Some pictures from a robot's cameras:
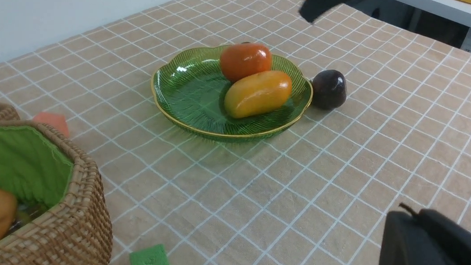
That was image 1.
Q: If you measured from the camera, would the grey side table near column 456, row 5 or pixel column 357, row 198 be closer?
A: pixel column 357, row 198
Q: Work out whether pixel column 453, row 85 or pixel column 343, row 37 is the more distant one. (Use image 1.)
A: pixel column 343, row 37
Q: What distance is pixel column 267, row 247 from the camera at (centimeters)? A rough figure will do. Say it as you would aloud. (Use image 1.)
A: forty-six centimetres
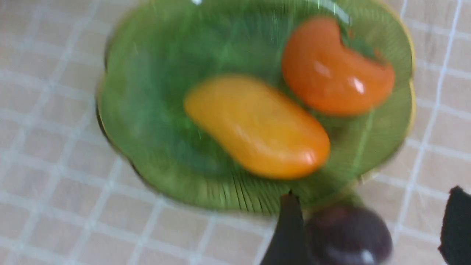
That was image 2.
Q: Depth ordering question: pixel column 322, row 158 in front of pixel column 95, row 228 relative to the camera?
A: yep
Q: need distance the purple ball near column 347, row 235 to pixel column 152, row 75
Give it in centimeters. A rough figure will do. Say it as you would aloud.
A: twenty-one centimetres
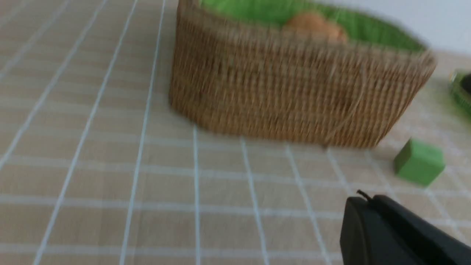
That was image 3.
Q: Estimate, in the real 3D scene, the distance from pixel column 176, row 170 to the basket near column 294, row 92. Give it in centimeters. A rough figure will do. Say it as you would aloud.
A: thirteen centimetres
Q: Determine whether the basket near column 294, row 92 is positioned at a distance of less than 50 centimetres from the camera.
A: yep
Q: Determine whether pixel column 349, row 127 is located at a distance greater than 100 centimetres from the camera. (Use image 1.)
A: nope
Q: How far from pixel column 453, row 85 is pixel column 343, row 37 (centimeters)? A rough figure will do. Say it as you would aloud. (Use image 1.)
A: twenty-five centimetres
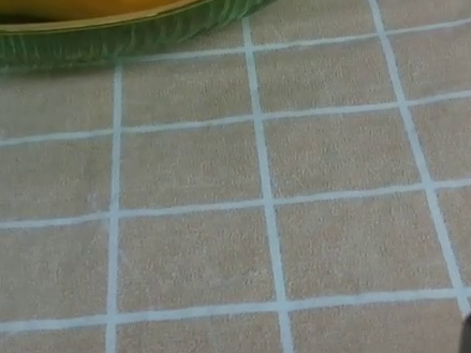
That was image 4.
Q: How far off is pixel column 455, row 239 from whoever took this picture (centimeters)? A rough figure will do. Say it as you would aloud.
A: twenty-eight centimetres
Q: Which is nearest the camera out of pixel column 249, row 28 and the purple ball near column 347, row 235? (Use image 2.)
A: the purple ball near column 347, row 235
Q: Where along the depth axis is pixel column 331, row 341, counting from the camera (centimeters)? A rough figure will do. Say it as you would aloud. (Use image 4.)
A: twenty-six centimetres
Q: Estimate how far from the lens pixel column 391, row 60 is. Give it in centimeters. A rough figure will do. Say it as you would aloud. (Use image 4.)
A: thirty-four centimetres
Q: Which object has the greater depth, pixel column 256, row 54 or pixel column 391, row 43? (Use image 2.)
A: pixel column 256, row 54
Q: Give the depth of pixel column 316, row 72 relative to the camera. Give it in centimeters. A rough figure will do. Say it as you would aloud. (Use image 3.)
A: thirty centimetres
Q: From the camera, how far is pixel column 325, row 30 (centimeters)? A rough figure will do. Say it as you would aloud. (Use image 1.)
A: ninety-two centimetres
